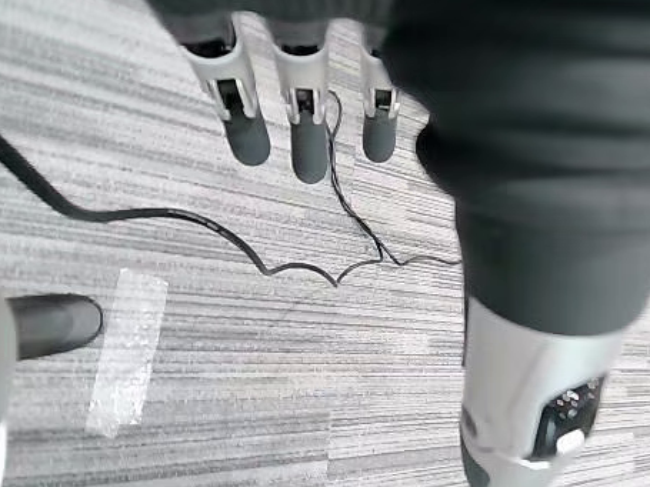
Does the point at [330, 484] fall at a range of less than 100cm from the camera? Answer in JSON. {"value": true}
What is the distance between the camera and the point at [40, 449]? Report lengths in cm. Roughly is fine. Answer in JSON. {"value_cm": 51}
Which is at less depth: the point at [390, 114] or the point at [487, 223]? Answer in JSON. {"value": "point at [487, 223]"}
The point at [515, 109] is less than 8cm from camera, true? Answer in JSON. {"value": true}
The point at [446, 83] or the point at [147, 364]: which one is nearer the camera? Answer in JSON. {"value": "point at [446, 83]"}
